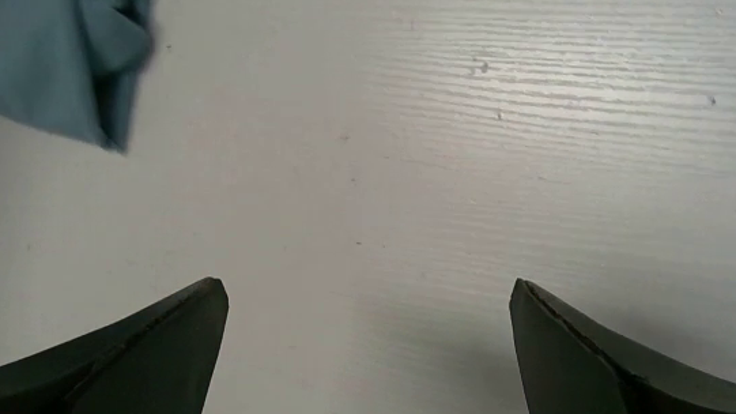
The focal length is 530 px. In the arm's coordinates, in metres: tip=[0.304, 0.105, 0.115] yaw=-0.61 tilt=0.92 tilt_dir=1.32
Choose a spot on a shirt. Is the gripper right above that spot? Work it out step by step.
Shirt: pixel (49, 8)
Where the gripper would land: (471, 260)
Offset right in the image ~ -0.225 m
Offset up in the image ~ 0.130 m
Image right, in the arm's axes = (cos(yaw), sin(yaw)) = (cos(-0.61), sin(-0.61)) = (0.820, -0.573)
Image up, in the arm's axes = (-sin(yaw), cos(yaw)) = (0.573, 0.820)
Move = offset right * image right + offset up * image up = -0.225 * (0.820, -0.573) + 0.130 * (0.573, 0.820) = (-0.110, 0.236) m
New position = tip + move = (0.304, 0.105) + (-0.110, 0.236) = (0.194, 0.341) m
Length of the move = sqrt((-0.110)**2 + 0.236**2) = 0.260 m
Lined up (within 0.02 m)? 0.260 >= 0.02, so no
